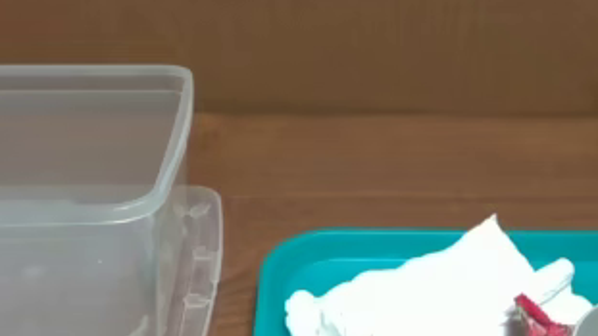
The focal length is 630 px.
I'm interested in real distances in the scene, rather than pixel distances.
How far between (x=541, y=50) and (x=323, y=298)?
1.241 feet

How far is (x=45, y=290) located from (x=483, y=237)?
0.841 ft

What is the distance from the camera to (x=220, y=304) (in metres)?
0.361

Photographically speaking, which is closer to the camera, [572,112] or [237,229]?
[237,229]

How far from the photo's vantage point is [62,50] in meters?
0.592

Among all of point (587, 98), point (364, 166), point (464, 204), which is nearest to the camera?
point (464, 204)

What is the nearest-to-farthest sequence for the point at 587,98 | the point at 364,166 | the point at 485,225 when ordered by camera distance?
the point at 485,225 → the point at 364,166 → the point at 587,98

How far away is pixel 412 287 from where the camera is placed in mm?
359

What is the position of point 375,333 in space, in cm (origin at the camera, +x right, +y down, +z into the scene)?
(3.9, 8.3, 30.7)

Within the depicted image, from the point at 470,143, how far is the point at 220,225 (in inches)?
10.09

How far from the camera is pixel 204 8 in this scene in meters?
0.572

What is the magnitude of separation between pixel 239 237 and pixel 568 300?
210 millimetres

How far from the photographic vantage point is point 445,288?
1.180ft

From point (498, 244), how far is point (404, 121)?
234 mm

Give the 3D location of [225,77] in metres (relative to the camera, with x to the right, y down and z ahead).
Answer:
(-0.069, -0.085, 0.603)

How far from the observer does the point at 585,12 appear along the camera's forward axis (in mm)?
574

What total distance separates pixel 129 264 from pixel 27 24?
38.9 centimetres

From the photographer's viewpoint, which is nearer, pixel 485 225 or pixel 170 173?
pixel 170 173

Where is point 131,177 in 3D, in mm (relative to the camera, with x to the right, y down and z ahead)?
(-116, 7, 440)

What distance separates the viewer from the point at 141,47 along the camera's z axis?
591mm

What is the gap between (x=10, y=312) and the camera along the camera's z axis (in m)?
0.285

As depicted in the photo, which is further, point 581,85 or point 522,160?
point 581,85

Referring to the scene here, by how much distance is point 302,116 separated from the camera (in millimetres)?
607
